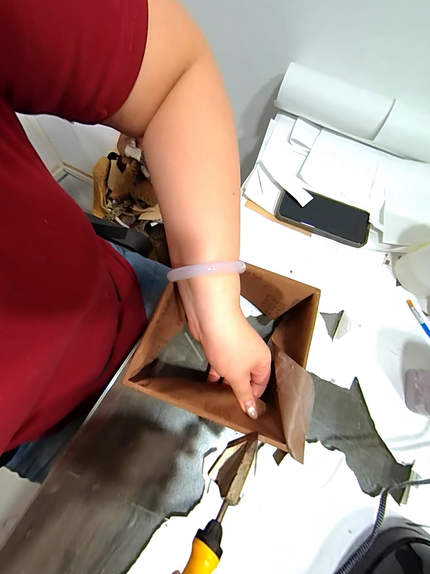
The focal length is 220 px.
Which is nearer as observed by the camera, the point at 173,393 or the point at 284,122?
the point at 173,393

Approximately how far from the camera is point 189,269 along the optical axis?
0.699 feet

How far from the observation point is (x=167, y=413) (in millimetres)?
298

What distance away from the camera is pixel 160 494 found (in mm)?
268

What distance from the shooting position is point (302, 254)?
1.286 ft

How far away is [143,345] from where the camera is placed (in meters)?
0.242

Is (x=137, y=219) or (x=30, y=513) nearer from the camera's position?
(x=30, y=513)

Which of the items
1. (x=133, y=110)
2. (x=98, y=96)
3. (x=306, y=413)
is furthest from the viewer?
(x=306, y=413)

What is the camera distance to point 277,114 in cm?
50.4

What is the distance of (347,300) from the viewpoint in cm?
36.1

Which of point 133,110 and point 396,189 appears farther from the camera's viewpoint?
point 396,189

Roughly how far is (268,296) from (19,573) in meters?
0.399

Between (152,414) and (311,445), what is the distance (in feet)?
0.694

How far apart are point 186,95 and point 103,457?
400mm

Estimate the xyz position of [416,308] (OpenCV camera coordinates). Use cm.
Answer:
(32.7, 3.5, 36.2)

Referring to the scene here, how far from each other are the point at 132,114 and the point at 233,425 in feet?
1.019

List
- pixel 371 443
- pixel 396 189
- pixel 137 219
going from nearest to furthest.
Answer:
pixel 371 443 → pixel 396 189 → pixel 137 219

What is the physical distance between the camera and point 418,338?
1.128 feet

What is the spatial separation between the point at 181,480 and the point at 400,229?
0.510 m

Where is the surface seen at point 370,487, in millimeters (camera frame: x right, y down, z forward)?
(195, 251, 280)

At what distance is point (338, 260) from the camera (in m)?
0.382

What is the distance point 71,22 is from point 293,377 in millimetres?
331

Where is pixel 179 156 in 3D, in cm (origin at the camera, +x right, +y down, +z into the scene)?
(-3.3, -12.1, 20.8)
